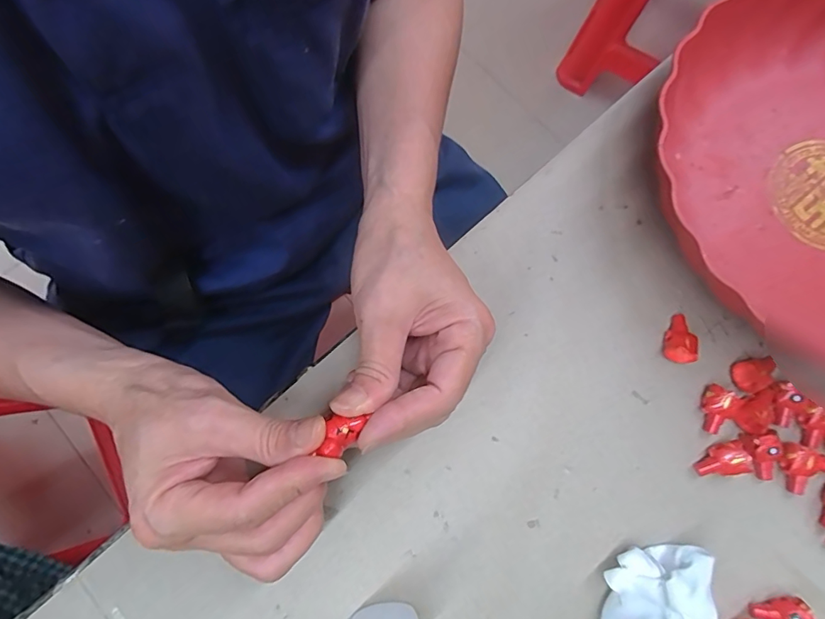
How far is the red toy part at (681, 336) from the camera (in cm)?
26.8
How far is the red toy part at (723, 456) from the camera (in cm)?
25.3
